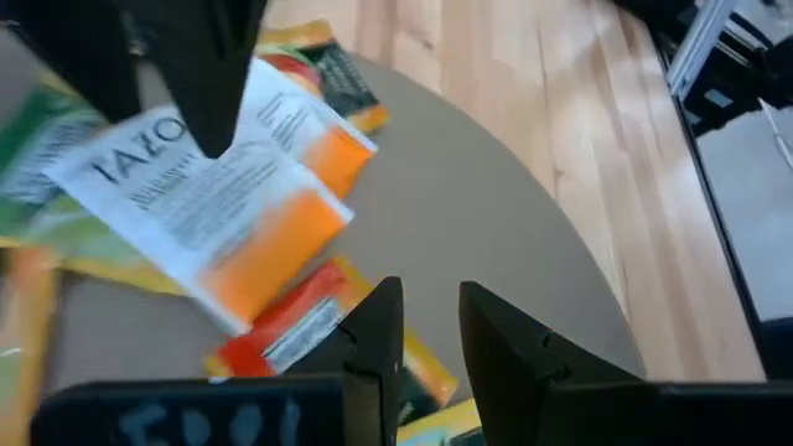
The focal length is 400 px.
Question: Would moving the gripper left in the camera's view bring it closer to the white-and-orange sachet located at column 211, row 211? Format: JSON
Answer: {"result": "yes"}

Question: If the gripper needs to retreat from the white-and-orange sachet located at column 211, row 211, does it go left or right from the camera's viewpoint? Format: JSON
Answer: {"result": "right"}

